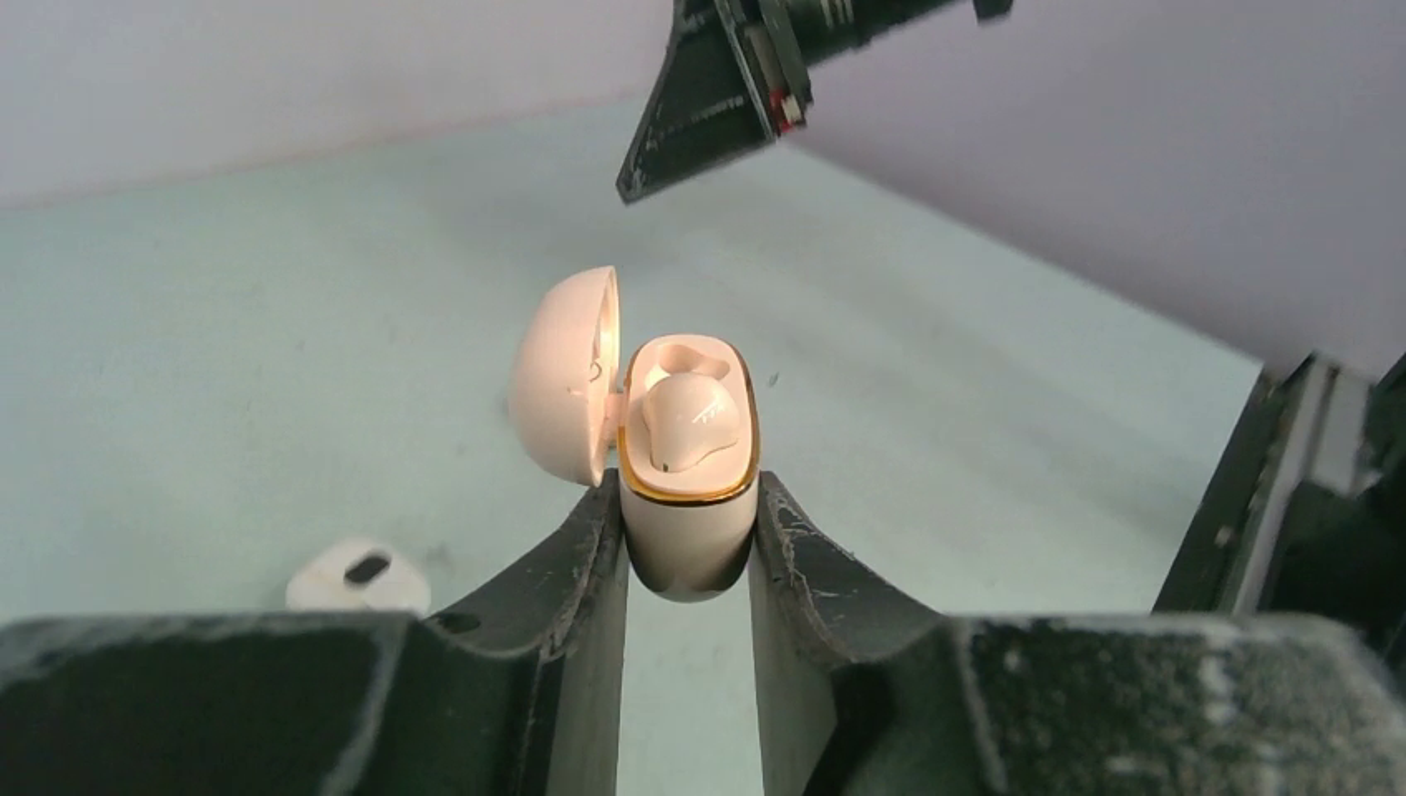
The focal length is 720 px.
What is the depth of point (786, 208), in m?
0.689
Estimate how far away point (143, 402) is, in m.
0.376
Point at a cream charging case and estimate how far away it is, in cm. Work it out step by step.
Position in the image: (675, 418)
Endpoints: (543, 302), (748, 531)
Size in the image = sqrt((748 - 543)**2 + (531 - 302)**2) = 307 px
Real size ~ 4.9 cm
Depth = focal length * real size / size in the image = 720 * 4.9 / 307 = 11.5 cm
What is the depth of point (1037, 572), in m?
0.384
